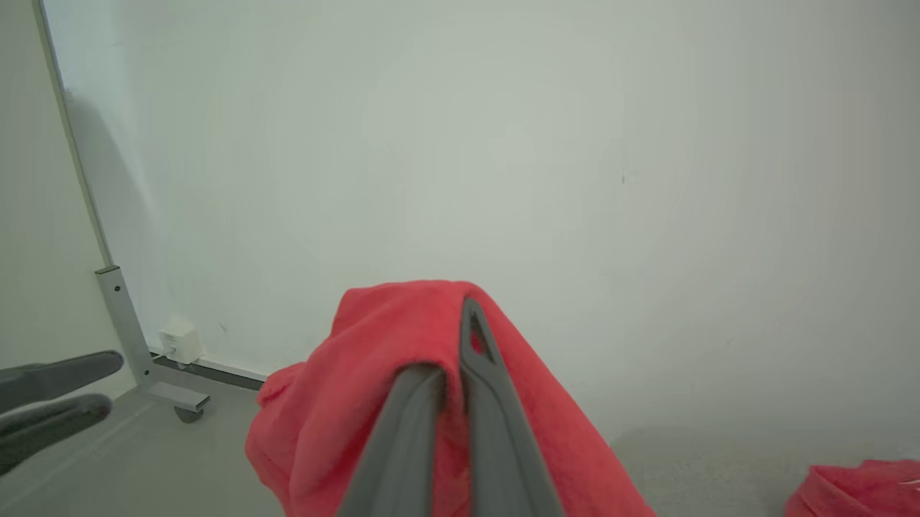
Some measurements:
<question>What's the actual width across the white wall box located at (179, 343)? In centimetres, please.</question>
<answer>9.7</answer>
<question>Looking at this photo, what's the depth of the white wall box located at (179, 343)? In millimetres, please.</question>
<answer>886</answer>
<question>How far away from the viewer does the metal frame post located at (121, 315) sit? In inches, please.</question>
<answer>29.1</answer>
